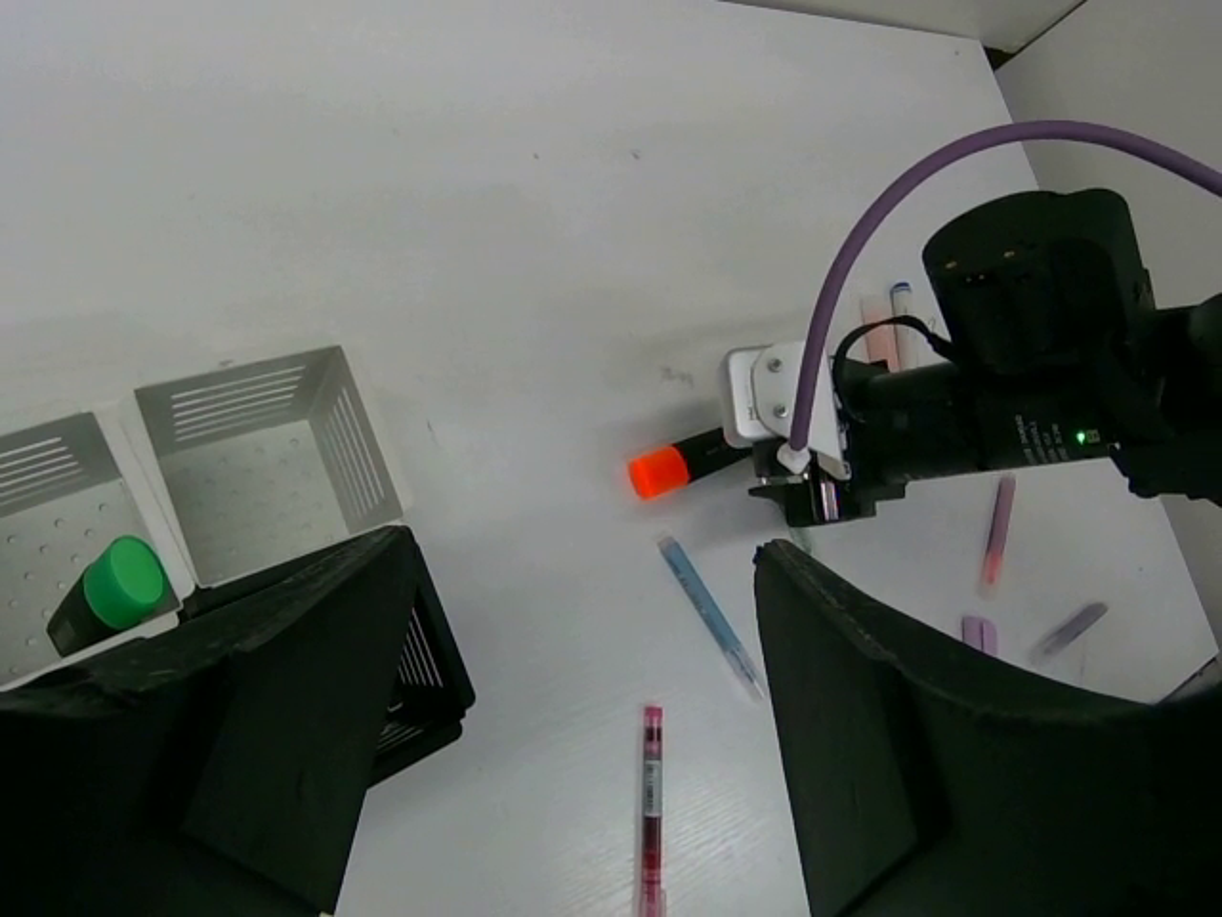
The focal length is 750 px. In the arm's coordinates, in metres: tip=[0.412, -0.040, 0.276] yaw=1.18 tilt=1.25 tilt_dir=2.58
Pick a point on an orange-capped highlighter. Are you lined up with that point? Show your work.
Orange-capped highlighter: pixel (690, 459)
Where the gripper would land if lowered straight down: (355, 647)
Gap right in the picture ~ 0.173 m
Gap up in the picture ~ 0.116 m
Picture right, in the arm's axes = (cos(yaw), sin(yaw)) = (cos(1.18), sin(1.18)) = (0.381, 0.925)
Picture up, in the arm's axes = (-sin(yaw), cos(yaw)) = (-0.925, 0.381)
Move = gap right * picture right + gap up * picture up = 0.173 * (0.381, 0.925) + 0.116 * (-0.925, 0.381) = (-0.041, 0.204) m
Target = tip + move = (0.412, -0.040) + (-0.041, 0.204) = (0.371, 0.164) m
Length of the move = sqrt((-0.041)**2 + 0.204**2) = 0.208 m
Lined up (within 0.02 m)? 0.208 >= 0.02, so no
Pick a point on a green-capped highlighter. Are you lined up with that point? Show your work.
Green-capped highlighter: pixel (121, 587)
Where the gripper would land if lowered straight down: (355, 647)
Gap right in the picture ~ -0.094 m
Gap up in the picture ~ 0.007 m
Picture right, in the arm's axes = (cos(yaw), sin(yaw)) = (cos(1.18), sin(1.18)) = (0.381, 0.925)
Picture up, in the arm's axes = (-sin(yaw), cos(yaw)) = (-0.925, 0.381)
Move = gap right * picture right + gap up * picture up = -0.094 * (0.381, 0.925) + 0.007 * (-0.925, 0.381) = (-0.042, -0.084) m
Target = tip + move = (0.412, -0.040) + (-0.042, -0.084) = (0.370, -0.124) m
Length of the move = sqrt((-0.042)**2 + (-0.084)**2) = 0.094 m
Lined up (within 0.02 m)? 0.094 >= 0.02, so no
